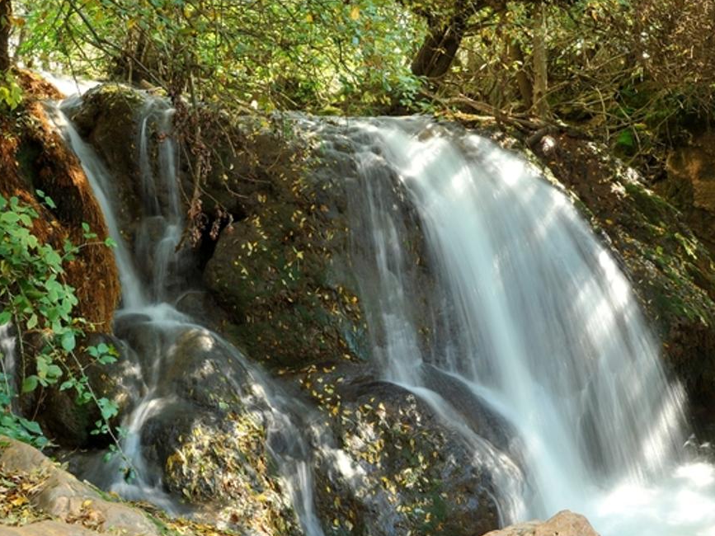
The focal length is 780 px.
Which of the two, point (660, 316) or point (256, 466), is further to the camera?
point (660, 316)

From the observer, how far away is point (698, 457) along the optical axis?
24.7ft

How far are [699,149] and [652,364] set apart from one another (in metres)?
4.54

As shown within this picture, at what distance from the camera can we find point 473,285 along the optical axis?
7.47 metres

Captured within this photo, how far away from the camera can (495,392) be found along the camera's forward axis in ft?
22.7

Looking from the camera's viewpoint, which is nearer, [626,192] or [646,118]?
[626,192]

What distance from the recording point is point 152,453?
194 inches

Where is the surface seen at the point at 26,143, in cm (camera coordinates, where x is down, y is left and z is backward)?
(-97, 257, -606)

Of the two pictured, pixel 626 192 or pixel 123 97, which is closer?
pixel 123 97

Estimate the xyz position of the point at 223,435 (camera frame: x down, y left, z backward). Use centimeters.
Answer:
(108, 86, -508)

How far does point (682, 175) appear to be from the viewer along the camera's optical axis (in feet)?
36.9

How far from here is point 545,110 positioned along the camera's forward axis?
10.4 metres

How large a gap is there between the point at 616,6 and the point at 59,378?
7.02 meters

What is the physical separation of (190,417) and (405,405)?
1675mm

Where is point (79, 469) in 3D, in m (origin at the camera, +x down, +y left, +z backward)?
(1.24, 1.71, -4.85)

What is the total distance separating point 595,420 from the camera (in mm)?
7273

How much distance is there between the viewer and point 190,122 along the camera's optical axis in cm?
488

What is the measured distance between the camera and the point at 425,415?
592 centimetres

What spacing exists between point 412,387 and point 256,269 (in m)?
1.63

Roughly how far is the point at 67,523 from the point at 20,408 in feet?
8.29

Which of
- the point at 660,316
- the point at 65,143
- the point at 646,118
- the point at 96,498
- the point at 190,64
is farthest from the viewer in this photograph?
the point at 646,118

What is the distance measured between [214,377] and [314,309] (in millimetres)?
1297

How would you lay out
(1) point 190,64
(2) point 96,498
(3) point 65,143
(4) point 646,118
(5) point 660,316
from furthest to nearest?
(4) point 646,118 → (5) point 660,316 → (3) point 65,143 → (1) point 190,64 → (2) point 96,498
